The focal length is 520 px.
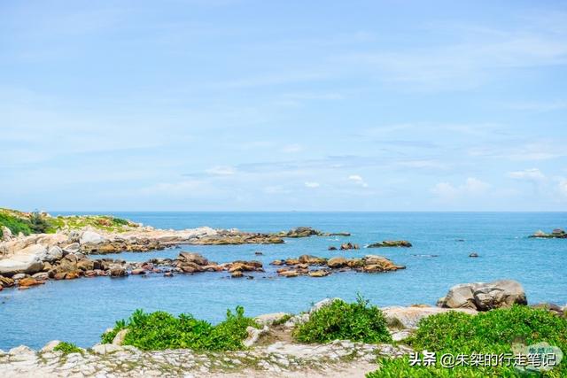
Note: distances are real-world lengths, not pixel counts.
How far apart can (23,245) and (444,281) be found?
4859cm

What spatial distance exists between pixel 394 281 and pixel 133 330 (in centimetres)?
3884

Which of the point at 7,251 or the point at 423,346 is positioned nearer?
the point at 423,346

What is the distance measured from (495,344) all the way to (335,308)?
196 inches

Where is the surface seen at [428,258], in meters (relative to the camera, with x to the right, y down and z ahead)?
(20.19, 9.63, 72.44)

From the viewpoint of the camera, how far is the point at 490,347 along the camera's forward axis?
11578mm

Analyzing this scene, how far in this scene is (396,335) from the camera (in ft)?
51.5

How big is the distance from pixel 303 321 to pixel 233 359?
16.1ft

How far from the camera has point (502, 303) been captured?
2941 centimetres

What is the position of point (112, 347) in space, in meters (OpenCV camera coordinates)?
(-4.44, 4.11, 13.47)

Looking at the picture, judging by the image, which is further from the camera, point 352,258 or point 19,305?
point 352,258

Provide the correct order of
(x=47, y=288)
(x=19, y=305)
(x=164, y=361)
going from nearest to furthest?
(x=164, y=361)
(x=19, y=305)
(x=47, y=288)

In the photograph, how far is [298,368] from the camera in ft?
41.5

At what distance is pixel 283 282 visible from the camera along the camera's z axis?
164 feet

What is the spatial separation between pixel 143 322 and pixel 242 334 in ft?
9.68

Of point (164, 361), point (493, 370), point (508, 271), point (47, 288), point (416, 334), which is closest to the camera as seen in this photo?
point (493, 370)

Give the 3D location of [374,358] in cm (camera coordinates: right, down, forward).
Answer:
(237, 444, 1355)

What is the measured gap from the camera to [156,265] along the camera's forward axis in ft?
208

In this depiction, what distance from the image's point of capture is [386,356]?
13719mm

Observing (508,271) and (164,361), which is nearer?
(164,361)

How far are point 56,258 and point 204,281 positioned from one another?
18.3 m

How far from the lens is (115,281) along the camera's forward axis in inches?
2003

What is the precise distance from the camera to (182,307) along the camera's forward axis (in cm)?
3744
